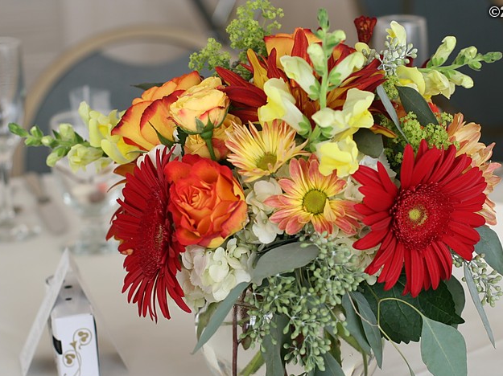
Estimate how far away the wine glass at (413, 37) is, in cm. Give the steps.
Opposite edges: (371, 40), (428, 40)
Actual size ≈ 5.3 cm
Size in the image = 428 − 371 = 57 px
Focal length ≈ 1650 px
Depth = focal length × actual size / size in the image = 1650 × 5.3 / 57 = 153.4 cm
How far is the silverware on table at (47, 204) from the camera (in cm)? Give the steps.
Opposite edges: (26, 173), (62, 234)
Actual size ≈ 6.7 cm
Size in the image = √((62 − 26)² + (234 − 173)²) = 71 px
Depth = focal length × actual size / size in the image = 1650 × 6.7 / 71 = 155.7 cm
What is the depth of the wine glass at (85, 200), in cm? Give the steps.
Opposite edges: (65, 159), (85, 254)
Actual size ≈ 8.3 cm
Size in the image = √((85 − 65)² + (254 − 159)²) = 97 px
Depth = focal length × actual size / size in the image = 1650 × 8.3 / 97 = 141.2 cm
